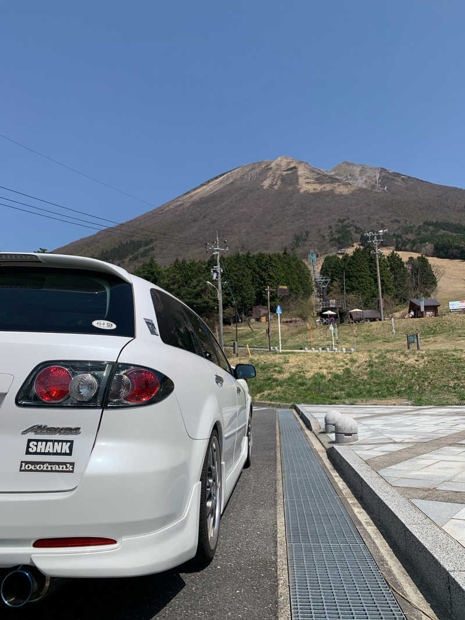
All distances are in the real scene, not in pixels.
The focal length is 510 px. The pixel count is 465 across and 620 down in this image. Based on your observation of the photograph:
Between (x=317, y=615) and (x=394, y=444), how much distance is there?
16.7 ft

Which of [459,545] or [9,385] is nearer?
[9,385]

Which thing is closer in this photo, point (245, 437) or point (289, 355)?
point (245, 437)

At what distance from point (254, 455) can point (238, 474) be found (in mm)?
2979

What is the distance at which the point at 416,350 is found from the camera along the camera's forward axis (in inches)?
1231

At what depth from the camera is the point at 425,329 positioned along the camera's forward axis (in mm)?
50969

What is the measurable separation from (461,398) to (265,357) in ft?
65.7

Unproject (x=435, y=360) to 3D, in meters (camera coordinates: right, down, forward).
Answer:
(10.34, 2.57, 25.84)

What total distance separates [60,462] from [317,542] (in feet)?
7.35

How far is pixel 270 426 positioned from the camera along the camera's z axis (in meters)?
11.6

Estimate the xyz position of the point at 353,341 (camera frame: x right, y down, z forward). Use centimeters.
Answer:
(1217, 317, 5125)

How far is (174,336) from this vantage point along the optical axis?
3117 mm

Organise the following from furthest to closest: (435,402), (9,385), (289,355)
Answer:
(289,355)
(435,402)
(9,385)

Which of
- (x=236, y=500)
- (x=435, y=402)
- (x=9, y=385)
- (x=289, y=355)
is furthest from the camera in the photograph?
(x=289, y=355)

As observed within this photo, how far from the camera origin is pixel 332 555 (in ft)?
11.0

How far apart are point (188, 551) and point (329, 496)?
278cm

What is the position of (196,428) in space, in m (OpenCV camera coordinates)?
(-0.19, 0.63, 2.72)

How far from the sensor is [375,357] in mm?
30219

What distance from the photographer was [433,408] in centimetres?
1524

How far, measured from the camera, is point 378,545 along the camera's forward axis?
11.6 feet

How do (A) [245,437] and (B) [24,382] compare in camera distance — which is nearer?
(B) [24,382]

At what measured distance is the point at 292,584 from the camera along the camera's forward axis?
2.92 meters

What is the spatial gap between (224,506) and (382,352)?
30.4 m
